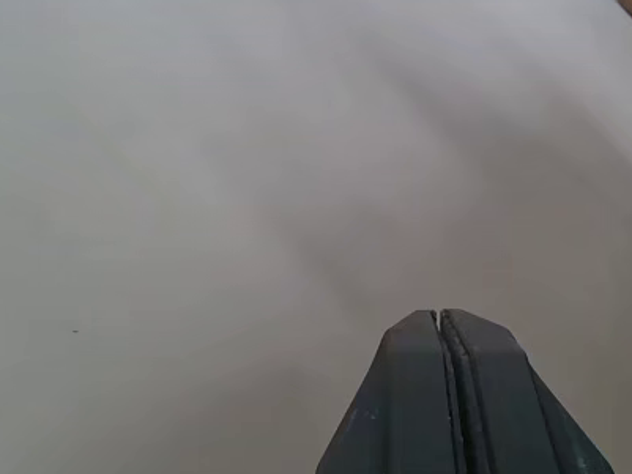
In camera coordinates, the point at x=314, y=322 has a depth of 12 cm.
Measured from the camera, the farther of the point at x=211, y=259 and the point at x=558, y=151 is the point at x=558, y=151.
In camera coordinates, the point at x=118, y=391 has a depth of 10 cm.
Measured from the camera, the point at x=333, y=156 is 16 cm away.
